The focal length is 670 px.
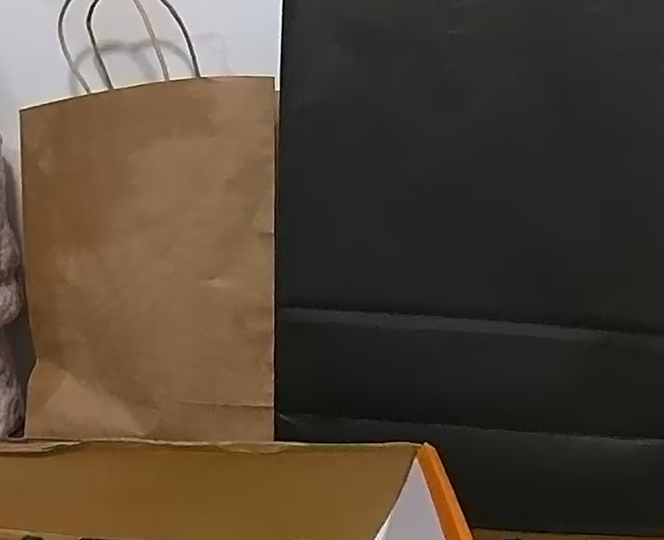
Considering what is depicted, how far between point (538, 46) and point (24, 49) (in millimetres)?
396

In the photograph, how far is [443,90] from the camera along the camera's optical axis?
0.355 m

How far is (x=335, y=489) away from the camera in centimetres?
33.8

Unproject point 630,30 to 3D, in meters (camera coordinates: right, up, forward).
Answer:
(0.166, 0.138, 0.329)

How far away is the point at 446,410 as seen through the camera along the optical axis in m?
0.376

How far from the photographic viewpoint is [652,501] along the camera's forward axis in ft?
1.182

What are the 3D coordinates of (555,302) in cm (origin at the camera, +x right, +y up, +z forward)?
(12.5, -1.5, 35.8)

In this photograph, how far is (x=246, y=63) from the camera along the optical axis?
0.472m

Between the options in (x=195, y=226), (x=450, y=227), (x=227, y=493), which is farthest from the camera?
(x=195, y=226)

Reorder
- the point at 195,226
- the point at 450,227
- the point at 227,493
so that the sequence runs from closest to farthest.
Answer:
1. the point at 227,493
2. the point at 450,227
3. the point at 195,226

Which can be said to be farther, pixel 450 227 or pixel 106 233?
pixel 106 233

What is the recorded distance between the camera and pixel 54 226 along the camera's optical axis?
0.465 m

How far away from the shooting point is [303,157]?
369 mm

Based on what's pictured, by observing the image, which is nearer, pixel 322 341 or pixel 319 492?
pixel 319 492

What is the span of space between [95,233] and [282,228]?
0.155m

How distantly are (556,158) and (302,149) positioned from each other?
0.140m

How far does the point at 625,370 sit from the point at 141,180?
32.7cm

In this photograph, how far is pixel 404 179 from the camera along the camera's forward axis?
0.364 meters

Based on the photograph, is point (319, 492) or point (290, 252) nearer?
point (319, 492)

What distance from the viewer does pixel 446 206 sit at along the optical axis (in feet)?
1.188

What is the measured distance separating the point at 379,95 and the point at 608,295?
0.548ft

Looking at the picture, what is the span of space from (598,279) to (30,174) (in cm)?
40.3

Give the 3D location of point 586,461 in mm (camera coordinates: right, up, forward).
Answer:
(154, -108, 365)
